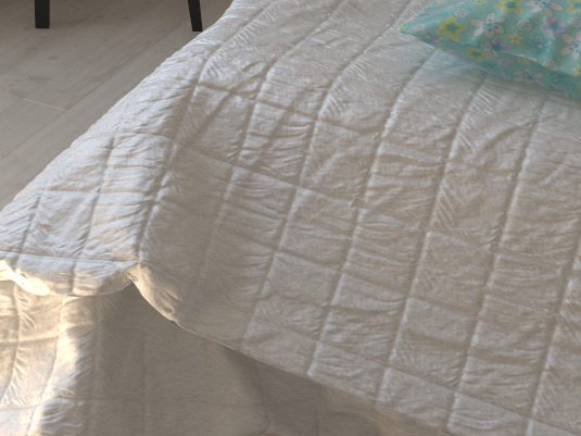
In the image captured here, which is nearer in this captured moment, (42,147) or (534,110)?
(534,110)

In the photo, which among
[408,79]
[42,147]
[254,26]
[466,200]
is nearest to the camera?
[466,200]

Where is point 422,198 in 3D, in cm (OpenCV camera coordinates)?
(15, -2, 112)

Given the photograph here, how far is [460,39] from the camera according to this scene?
1.17 metres

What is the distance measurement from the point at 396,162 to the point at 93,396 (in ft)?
1.43

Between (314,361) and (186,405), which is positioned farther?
(186,405)

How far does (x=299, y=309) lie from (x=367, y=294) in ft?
0.27

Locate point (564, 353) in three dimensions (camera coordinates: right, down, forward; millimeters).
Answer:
(300, 146, 1094)

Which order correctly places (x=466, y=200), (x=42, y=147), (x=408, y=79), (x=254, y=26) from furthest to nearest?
(x=42, y=147)
(x=254, y=26)
(x=408, y=79)
(x=466, y=200)

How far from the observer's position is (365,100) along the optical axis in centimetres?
115

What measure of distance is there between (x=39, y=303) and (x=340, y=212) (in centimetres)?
40

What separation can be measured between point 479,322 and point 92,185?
0.48 meters

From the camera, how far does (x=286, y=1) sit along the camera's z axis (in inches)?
53.0

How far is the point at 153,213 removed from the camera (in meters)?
1.11

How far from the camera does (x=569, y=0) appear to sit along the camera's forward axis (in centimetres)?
116

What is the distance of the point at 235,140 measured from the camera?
3.86 ft

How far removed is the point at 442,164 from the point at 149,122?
0.36 meters

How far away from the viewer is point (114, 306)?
3.82 ft

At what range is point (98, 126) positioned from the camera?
121 cm

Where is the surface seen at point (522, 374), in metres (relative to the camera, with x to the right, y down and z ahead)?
(0.26, 0.17, 1.10)

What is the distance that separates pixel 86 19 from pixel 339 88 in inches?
60.1

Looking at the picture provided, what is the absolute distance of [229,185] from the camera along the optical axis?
117 centimetres

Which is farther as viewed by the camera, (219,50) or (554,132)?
(219,50)
